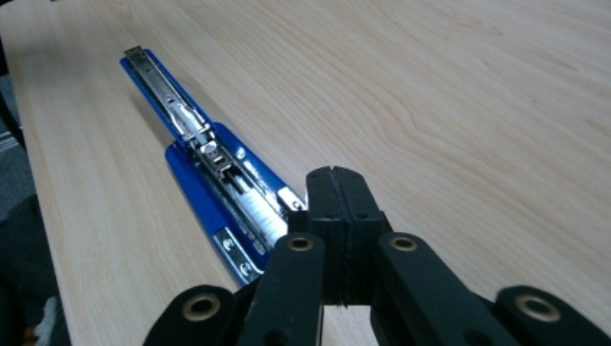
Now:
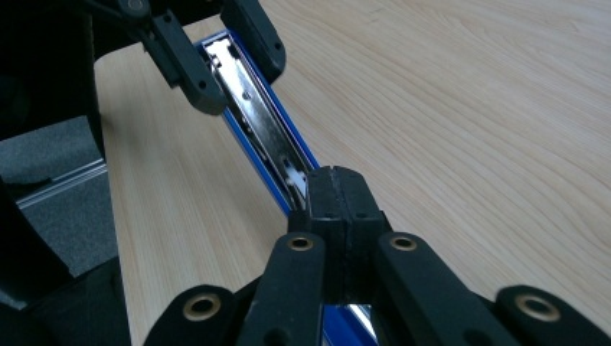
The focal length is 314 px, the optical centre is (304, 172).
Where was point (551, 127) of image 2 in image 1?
[383, 64]
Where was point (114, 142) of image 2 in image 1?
[22, 80]
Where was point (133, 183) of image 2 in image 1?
[42, 113]
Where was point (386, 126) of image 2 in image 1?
[264, 64]
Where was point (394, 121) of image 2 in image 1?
[270, 61]
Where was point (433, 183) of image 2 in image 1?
[289, 104]
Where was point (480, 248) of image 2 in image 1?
[311, 144]
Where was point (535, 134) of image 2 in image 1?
[371, 69]
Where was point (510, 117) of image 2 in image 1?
[358, 57]
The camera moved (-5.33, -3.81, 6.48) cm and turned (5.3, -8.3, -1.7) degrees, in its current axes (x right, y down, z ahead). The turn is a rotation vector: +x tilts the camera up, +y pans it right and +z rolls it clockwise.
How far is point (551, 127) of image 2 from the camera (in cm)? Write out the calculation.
Same point in image 1: (383, 64)
Lens distortion: small
Without the rotation = (383, 64) rotated by (-5.3, 8.3, 1.7) degrees = (434, 94)
Parallax in x = 434 - 551 = -117 px
Pixels from centre = 434 - 304 = 130 px
Depth = (focal length * move right - pixels from centre * move ahead) / parallax = (314 * (-5.33) - 130 * 6.48) / (-117) = (-1673.62 - 842.4) / (-117) = -2516.02 / (-117) = 21.5 cm
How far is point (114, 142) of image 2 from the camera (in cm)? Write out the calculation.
Same point in image 1: (22, 80)
Lens distortion: small
Without the rotation = (22, 80) rotated by (-5.3, 8.3, 1.7) degrees = (102, 112)
Parallax in y = 112 - 142 = -30 px
Pixels from centre = 112 - 172 = -60 px
Depth = (focal length * move down - pixels from centre * move ahead) / parallax = (314 * (-3.81) - (-60) * 6.48) / (-30) = (-1196.34 - (-388.8)) / (-30) = -807.54 / (-30) = 26.9 cm
